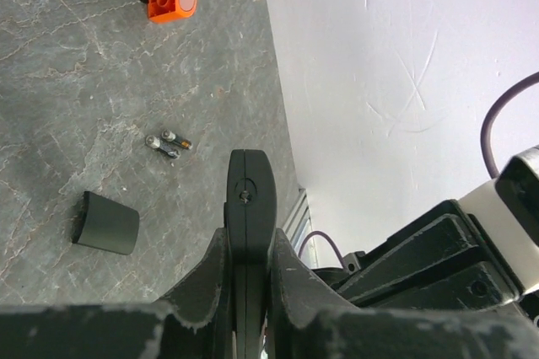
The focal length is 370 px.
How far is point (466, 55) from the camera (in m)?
0.606
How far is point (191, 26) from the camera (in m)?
0.406
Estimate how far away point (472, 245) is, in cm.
19.1
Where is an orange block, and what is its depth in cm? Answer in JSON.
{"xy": [170, 7], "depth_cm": 32.9}
